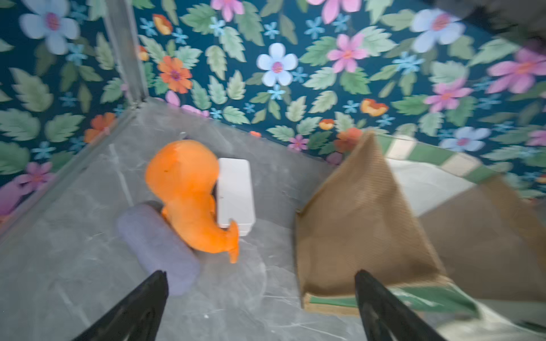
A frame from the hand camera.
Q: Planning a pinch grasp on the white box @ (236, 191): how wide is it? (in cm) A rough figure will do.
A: around 7 centimetres
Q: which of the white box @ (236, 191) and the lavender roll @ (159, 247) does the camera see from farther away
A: the white box
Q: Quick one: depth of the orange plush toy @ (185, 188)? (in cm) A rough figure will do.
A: around 32 centimetres
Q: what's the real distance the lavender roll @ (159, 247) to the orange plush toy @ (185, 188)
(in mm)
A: around 91 millimetres
